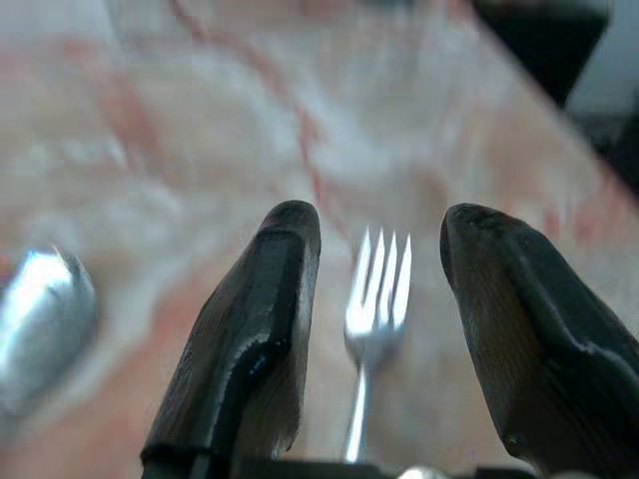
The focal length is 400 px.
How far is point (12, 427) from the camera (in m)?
0.125
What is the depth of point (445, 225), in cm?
10.1
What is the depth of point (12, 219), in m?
0.186
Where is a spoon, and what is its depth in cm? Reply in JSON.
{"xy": [47, 299], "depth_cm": 13.8}
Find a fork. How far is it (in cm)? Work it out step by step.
Location: (375, 313)
Edges: (345, 342), (393, 351)
Size in pixels = √((393 - 345)² + (351 - 342)²) = 49 px
True size ≈ 1.8 cm
Depth = focal length · true size / size in pixels = 400 · 1.8 / 49 = 14.7 cm
